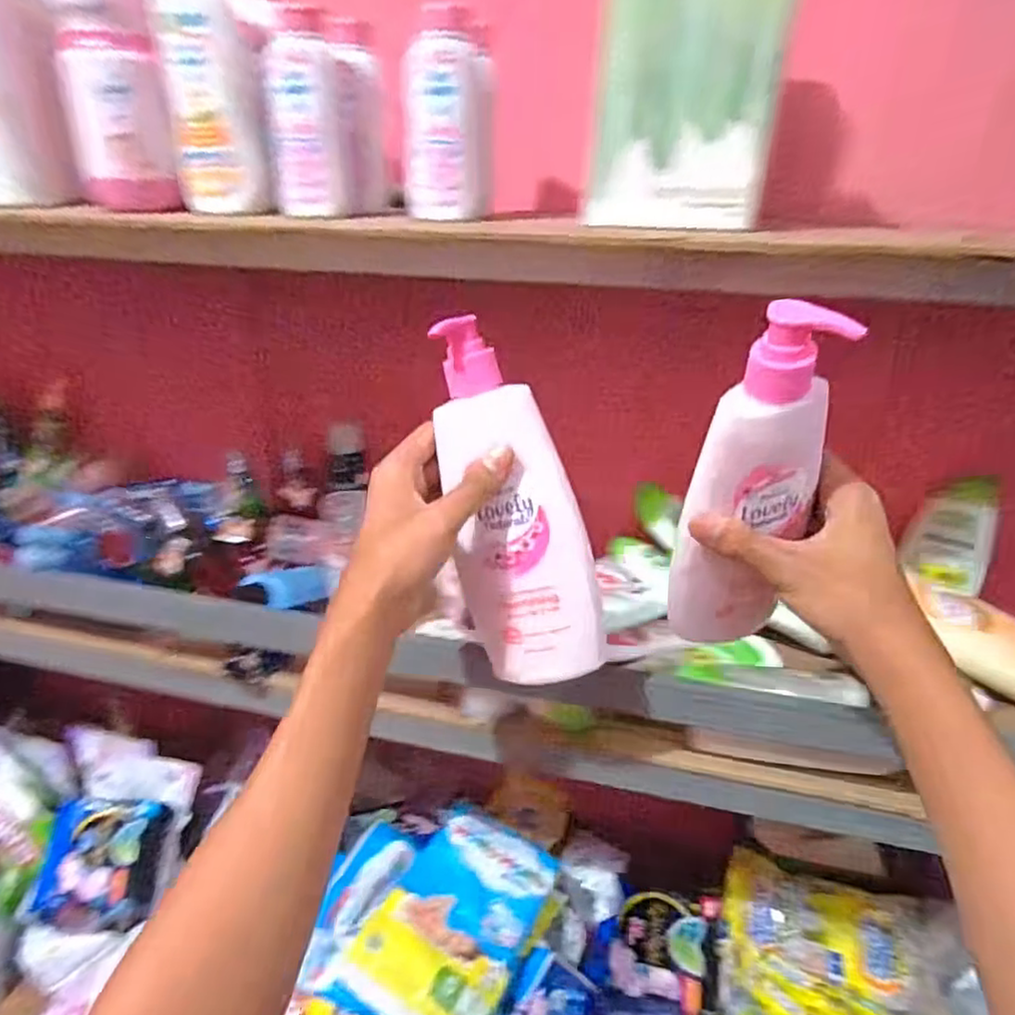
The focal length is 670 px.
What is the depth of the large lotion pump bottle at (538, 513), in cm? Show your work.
Opposite edges: (472, 315), (543, 686)
Actual span ≈ 23.4 cm
Apparent span = √((543 - 472)² + (686 - 315)²) = 378 px
Depth = focal length × actual span / apparent span = 670 × 23.4 / 378 = 41.5 cm
